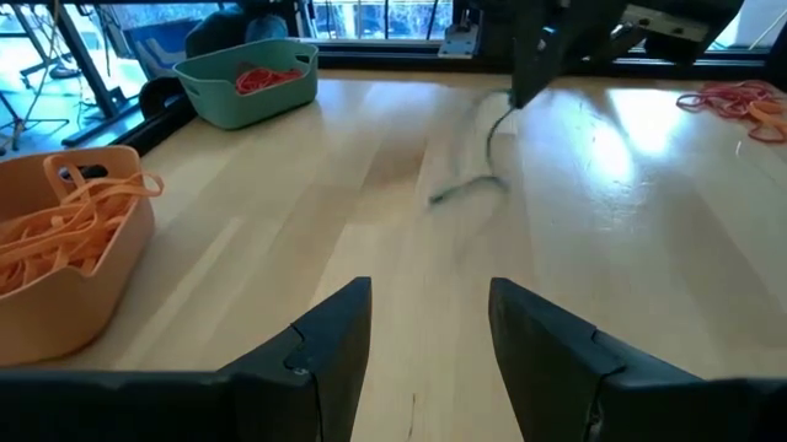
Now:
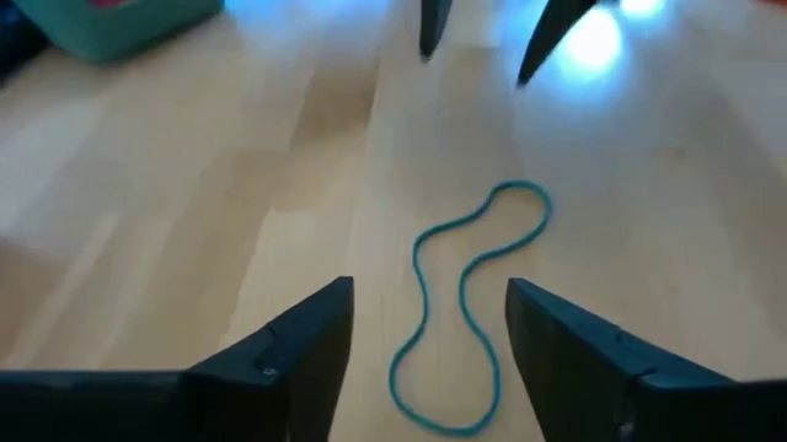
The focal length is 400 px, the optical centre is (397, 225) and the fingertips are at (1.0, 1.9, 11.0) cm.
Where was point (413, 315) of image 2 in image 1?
[445, 316]
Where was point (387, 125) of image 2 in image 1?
[432, 178]
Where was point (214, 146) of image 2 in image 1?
[308, 183]
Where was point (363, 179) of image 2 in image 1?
[413, 210]
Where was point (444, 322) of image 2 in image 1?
[467, 323]
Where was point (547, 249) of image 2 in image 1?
[543, 268]
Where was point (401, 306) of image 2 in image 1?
[438, 302]
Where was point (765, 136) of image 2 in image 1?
[713, 201]
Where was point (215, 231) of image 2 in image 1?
[308, 233]
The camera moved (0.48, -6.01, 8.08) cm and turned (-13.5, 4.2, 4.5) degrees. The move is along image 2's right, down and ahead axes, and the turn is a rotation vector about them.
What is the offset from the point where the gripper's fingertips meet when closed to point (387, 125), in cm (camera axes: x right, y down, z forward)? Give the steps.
Same point in image 1: (432, 178)
Lens distortion: small
With the camera's turn undone = (432, 178) rotated by (13.5, -4.2, -4.5) degrees = (396, 77)
Disparity in y = 77 - 125 = -48 px
Pixels from centre = 77 - 225 = -148 px
Depth = (focal length * move down - pixels from centre * move ahead) / disparity = (400 * (-6.01) - (-148) * 8.08) / (-48) = (-2404 - (-1195.84)) / (-48) = -1208.16 / (-48) = 25.2 cm
Right of the camera = (x - centre x) * depth / focal length = (387 - 397) * 25.2 / 400 = -0.6 cm
Down from the camera = (y - centre y) * depth / focal length = (125 - 225) * 25.2 / 400 = -6.3 cm
Offset = (right, down, depth) - fingertips = (-0.6, -6.3, 25.2) - (1.0, 1.9, 11.0) = (-1.6, -8.2, 14.2) cm
Is that point where the fingertips would close? no
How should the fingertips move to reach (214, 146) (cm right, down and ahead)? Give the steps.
Same point in image 1: (308, 183)
Lens distortion: small
With the camera's turn undone = (308, 183) rotated by (13.5, -4.2, -4.5) degrees = (264, 91)
Disparity in y = 91 - 146 = -55 px
Pixels from centre = 91 - 225 = -134 px
Depth = (focal length * move down - pixels from centre * move ahead) / disparity = (400 * (-6.01) - (-134) * 8.08) / (-55) = (-2404 - (-1082.72)) / (-55) = -1321.28 / (-55) = 24.0 cm
Right of the camera = (x - centre x) * depth / focal length = (214 - 397) * 24.0 / 400 = -11.0 cm
Down from the camera = (y - centre y) * depth / focal length = (146 - 225) * 24.0 / 400 = -4.7 cm
Offset = (right, down, depth) - fingertips = (-11.0, -4.7, 24.0) - (1.0, 1.9, 11.0) = (-12.0, -6.6, 13.0) cm
Is that point where the fingertips would close? no
